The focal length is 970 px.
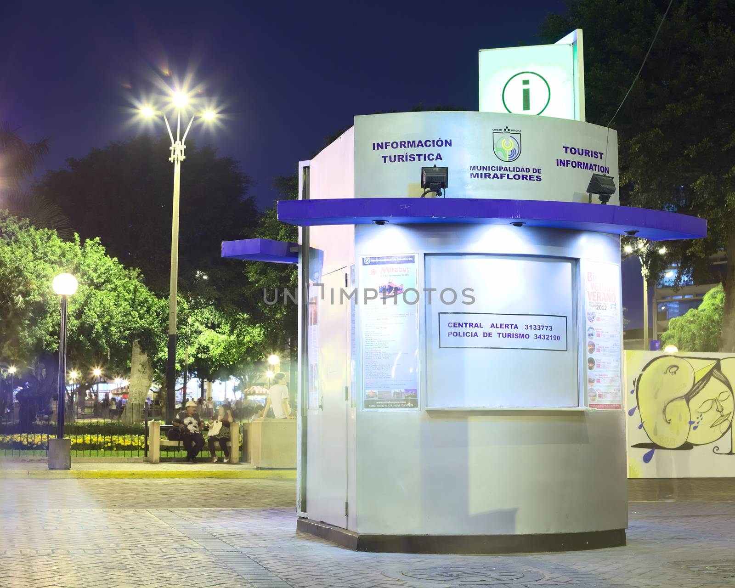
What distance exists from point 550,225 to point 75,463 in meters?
15.3

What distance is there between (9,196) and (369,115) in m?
30.5

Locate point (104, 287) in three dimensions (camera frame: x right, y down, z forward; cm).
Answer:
(-1050, -27, 3881)

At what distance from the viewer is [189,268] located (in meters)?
47.0

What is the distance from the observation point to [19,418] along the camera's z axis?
30078 mm

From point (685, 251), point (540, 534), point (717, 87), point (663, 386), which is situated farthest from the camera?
point (685, 251)

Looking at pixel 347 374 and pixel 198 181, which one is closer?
pixel 347 374

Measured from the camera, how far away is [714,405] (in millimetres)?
17516

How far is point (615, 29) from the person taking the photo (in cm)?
2547

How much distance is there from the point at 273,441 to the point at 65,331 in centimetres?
484

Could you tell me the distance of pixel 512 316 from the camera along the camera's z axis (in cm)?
999

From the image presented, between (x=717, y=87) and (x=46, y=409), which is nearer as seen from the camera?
(x=717, y=87)

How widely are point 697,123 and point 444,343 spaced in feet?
54.2

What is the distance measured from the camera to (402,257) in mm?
9906

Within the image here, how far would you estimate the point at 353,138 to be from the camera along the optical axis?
33.7 ft

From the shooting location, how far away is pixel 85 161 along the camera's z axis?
49.4 meters

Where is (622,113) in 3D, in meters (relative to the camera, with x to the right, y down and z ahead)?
(6.47, -4.57, 24.61)

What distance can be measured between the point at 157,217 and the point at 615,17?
2701 cm

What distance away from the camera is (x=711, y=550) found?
972cm

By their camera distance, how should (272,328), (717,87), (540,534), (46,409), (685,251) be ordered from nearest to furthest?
1. (540,534)
2. (717,87)
3. (685,251)
4. (46,409)
5. (272,328)

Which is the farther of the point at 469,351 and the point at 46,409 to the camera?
the point at 46,409

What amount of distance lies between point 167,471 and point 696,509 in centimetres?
1074

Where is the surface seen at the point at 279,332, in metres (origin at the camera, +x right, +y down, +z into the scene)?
(-4.11, 1.83, 45.62)
